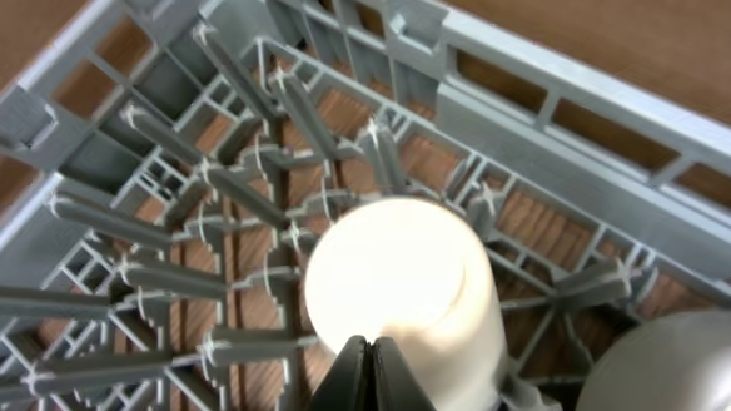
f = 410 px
**Question:** Find a white cup. Give the pixel, then the depth in cm. If something is missing from the image, reply "n/a".
**Answer:** column 404, row 286, 11.2 cm

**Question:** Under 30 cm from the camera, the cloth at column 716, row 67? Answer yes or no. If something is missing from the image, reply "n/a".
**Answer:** n/a

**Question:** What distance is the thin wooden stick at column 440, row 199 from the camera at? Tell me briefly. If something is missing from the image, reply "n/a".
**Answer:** n/a

